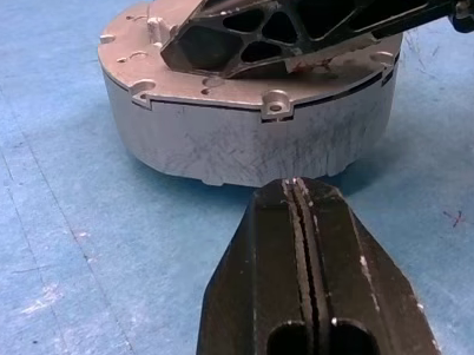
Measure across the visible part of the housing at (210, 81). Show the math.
Actual size ~ 9.2 cm
Edge pixels: (98, 46), (381, 135)
Apparent size = sqrt((381 - 98)**2 + (135 - 46)**2) = 297 px
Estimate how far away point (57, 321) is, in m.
0.113
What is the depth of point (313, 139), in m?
0.129
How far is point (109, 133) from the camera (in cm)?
17.5
